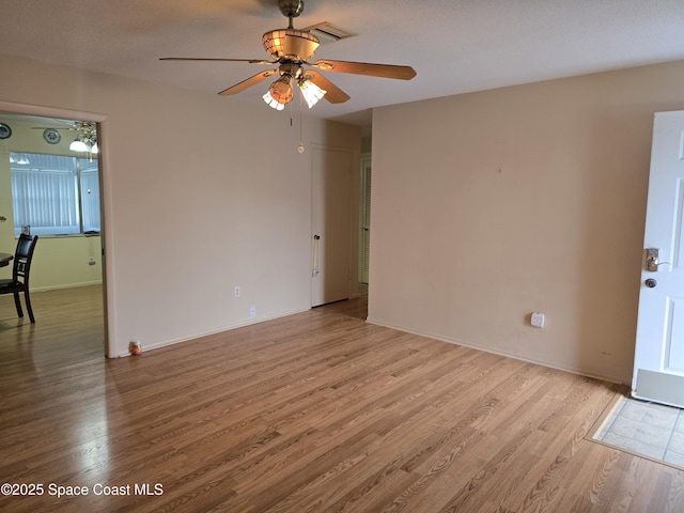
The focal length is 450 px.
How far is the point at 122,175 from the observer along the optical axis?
3.85 m

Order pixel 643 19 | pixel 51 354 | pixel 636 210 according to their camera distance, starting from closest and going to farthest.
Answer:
pixel 643 19
pixel 636 210
pixel 51 354

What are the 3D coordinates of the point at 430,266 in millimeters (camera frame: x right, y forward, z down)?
(903, 4570, 104)

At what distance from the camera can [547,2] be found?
2229 millimetres

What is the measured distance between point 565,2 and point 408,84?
1722mm

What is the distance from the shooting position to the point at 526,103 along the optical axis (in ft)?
12.5

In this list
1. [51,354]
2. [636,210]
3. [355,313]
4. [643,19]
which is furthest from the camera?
[355,313]

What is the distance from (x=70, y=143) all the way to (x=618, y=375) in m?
7.90

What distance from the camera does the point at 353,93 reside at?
418 centimetres

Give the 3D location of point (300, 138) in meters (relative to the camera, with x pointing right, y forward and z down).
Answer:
(-0.49, 5.36, -1.42)

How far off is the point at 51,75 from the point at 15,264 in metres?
2.61

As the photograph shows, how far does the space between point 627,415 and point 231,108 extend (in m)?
4.30

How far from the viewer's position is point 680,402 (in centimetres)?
305

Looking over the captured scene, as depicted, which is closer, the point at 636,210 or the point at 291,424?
the point at 291,424

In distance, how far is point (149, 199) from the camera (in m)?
4.04

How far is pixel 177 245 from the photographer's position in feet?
14.1

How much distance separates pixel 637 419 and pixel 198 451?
2.76 metres

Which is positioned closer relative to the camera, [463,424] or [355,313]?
[463,424]

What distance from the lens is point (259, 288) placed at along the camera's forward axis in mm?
5066

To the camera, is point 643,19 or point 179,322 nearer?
point 643,19

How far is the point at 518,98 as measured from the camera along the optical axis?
12.6 ft

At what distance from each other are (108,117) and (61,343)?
2.22 m

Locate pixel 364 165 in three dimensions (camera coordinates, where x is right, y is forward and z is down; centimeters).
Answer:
(36, 700, -143)
